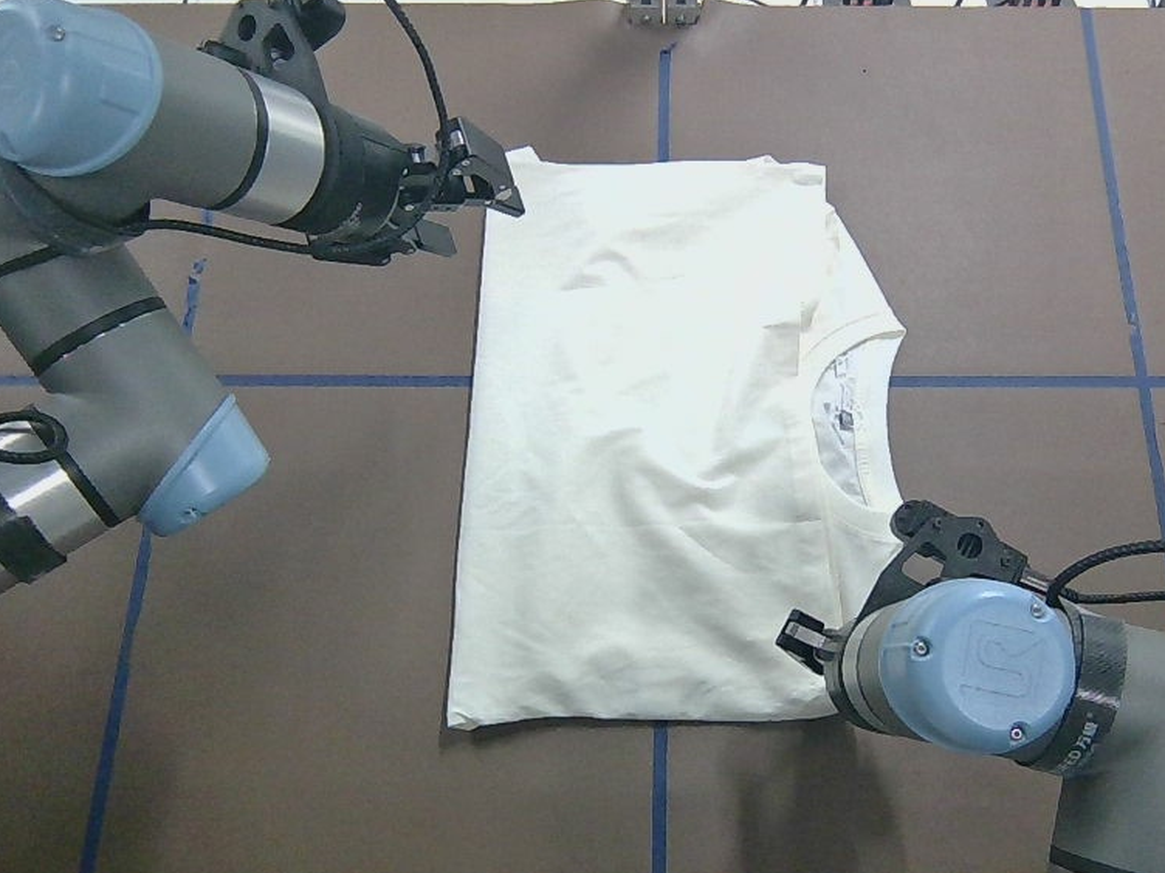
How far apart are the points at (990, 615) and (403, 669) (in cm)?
49.3
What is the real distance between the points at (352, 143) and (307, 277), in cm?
35.1
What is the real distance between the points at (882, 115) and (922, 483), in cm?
36.6
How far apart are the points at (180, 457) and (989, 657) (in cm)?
41.5
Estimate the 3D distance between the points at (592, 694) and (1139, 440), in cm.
48.9
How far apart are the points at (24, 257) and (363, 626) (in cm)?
36.8
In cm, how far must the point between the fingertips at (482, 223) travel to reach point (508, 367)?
14.6
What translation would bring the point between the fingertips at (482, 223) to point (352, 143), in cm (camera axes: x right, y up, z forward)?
-4.3, 0.4, -15.5
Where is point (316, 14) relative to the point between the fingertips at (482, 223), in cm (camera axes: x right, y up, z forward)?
-6.5, 7.8, -15.2
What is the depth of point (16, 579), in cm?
54.9
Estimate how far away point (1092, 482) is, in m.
0.871
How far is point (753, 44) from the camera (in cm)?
102.8
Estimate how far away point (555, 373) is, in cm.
87.7
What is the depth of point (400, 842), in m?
0.767
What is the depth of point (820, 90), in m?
1.009
